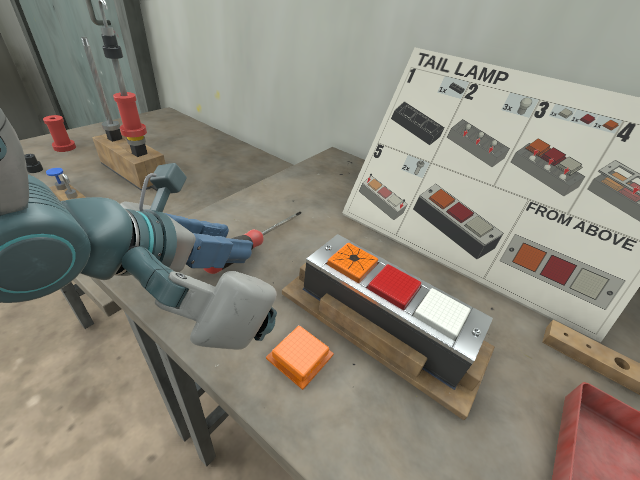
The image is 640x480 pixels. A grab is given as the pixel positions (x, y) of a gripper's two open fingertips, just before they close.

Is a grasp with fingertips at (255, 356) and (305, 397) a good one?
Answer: No

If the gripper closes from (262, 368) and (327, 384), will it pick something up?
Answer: No

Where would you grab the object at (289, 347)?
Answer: [[278, 336], [325, 374]]

